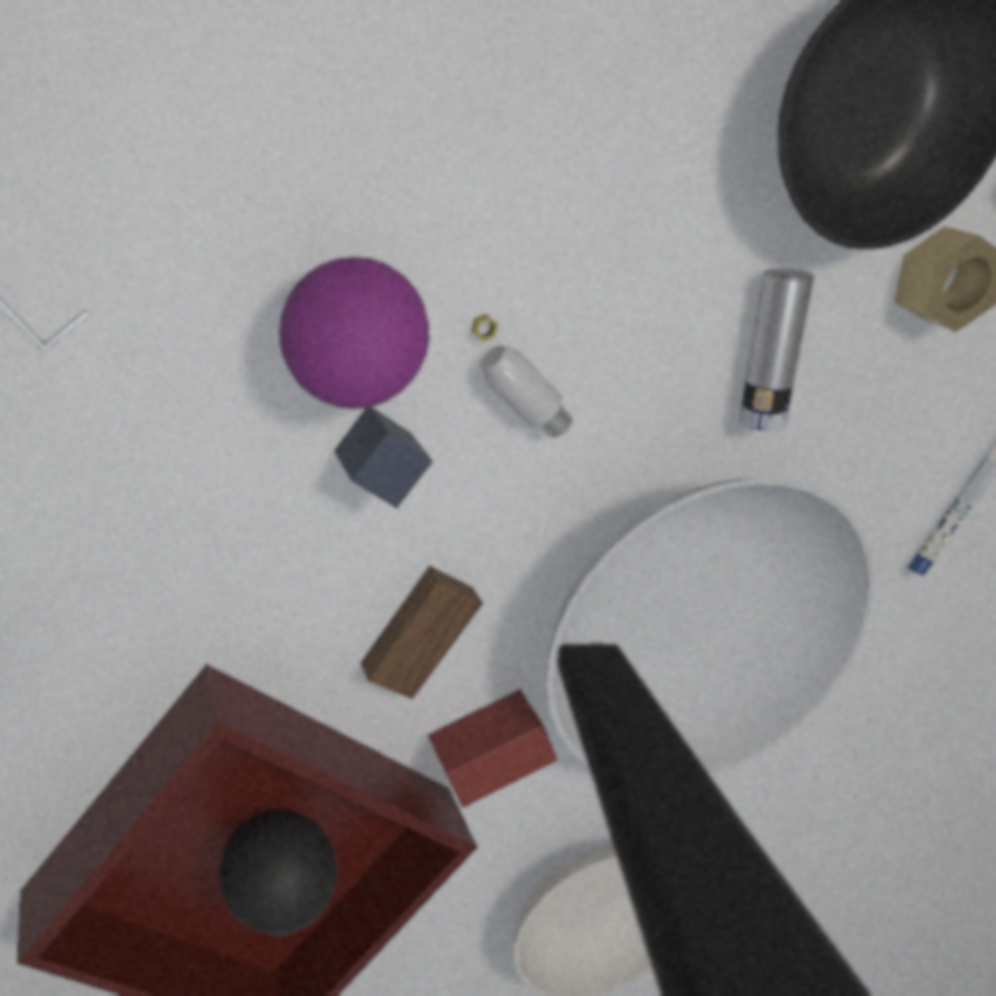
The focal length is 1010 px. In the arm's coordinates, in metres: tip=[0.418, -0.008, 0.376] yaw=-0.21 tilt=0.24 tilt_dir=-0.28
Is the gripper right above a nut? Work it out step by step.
Nut: pixel (486, 335)
Spot straight below the gripper: (127, 202)
Gap right in the picture: about 0.141 m
Gap up in the picture: about -0.060 m
Picture right, in the arm's axes = (cos(yaw), sin(yaw)) = (cos(-0.21), sin(-0.21)) = (0.978, -0.208)
Picture up, in the arm's axes = (-sin(yaw), cos(yaw)) = (0.208, 0.978)
Move = gap right * picture right + gap up * picture up = 0.141 * (0.978, -0.208) + (-0.060) * (0.208, 0.978) = (0.125, -0.088) m
Goal = tip + move = (0.418, -0.008) + (0.125, -0.088) = (0.543, -0.096) m
Distance to move = sqrt(0.125^2 + (-0.088)^2) = 0.153 m
Lined up (within 0.02 m)? 0.153 >= 0.02, so no
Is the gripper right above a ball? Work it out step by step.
Ball: pixel (353, 333)
Spot straight below the gripper: (127, 202)
Gap right in the picture: about 0.070 m
Gap up in the picture: about -0.038 m
Picture right, in the arm's axes = (cos(yaw), sin(yaw)) = (cos(-0.21), sin(-0.21)) = (0.978, -0.208)
Picture up, in the arm's axes = (-sin(yaw), cos(yaw)) = (0.208, 0.978)
Move = gap right * picture right + gap up * picture up = 0.070 * (0.978, -0.208) + (-0.038) * (0.208, 0.978) = (0.061, -0.052) m
Goal = tip + move = (0.418, -0.008) + (0.061, -0.052) = (0.479, -0.060) m
Distance to move = sqrt(0.061^2 + (-0.052)^2) = 0.080 m
Lined up (within 0.02 m)? 0.080 >= 0.02, so no
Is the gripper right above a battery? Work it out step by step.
Battery: pixel (775, 349)
Spot straight below the gripper: (127, 202)
Gap right in the picture: about 0.270 m
Gap up in the picture: about -0.071 m
Picture right, in the arm's axes = (cos(yaw), sin(yaw)) = (cos(-0.21), sin(-0.21)) = (0.978, -0.208)
Picture up, in the arm's axes = (-sin(yaw), cos(yaw)) = (0.208, 0.978)
Move = gap right * picture right + gap up * picture up = 0.270 * (0.978, -0.208) + (-0.071) * (0.208, 0.978) = (0.249, -0.126) m
Goal = tip + move = (0.418, -0.008) + (0.249, -0.126) = (0.667, -0.134) m
Distance to move = sqrt(0.249^2 + (-0.126)^2) = 0.279 m
Lined up (within 0.02 m)? 0.279 >= 0.02, so no
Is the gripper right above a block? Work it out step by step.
Block: pixel (382, 457)
Spot straight below the gripper: (127, 202)
Gap right in the picture: about 0.088 m
Gap up in the picture: about -0.098 m
Picture right, in the arm's axes = (cos(yaw), sin(yaw)) = (cos(-0.21), sin(-0.21)) = (0.978, -0.208)
Picture up, in the arm's axes = (-sin(yaw), cos(yaw)) = (0.208, 0.978)
Move = gap right * picture right + gap up * picture up = 0.088 * (0.978, -0.208) + (-0.098) * (0.208, 0.978) = (0.066, -0.114) m
Goal = tip + move = (0.418, -0.008) + (0.066, -0.114) = (0.484, -0.122) m
Distance to move = sqrt(0.066^2 + (-0.114)^2) = 0.132 m
Lined up (within 0.02 m)? 0.132 >= 0.02, so no
